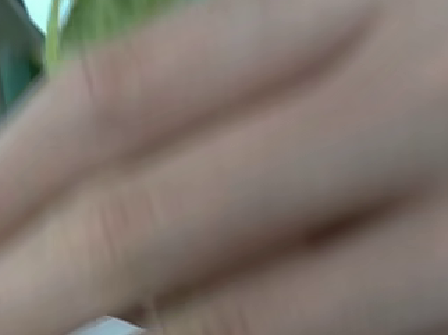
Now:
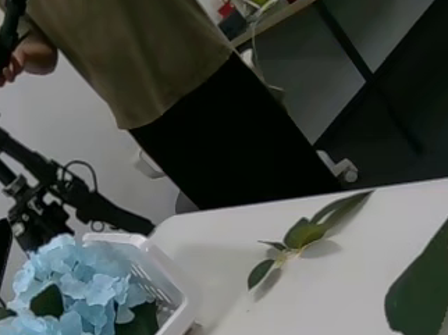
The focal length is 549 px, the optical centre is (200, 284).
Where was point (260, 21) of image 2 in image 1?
hidden
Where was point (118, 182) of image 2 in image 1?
out of view
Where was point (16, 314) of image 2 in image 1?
out of view
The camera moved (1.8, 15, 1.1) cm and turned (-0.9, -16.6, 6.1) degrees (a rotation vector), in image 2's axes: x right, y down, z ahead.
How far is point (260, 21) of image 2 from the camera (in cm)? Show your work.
Same point in image 1: hidden, so can't triangulate
Estimated depth ≈ 204.9 cm
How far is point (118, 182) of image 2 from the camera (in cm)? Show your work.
Same point in image 1: out of view, so can't triangulate
Estimated depth ≈ 226.9 cm
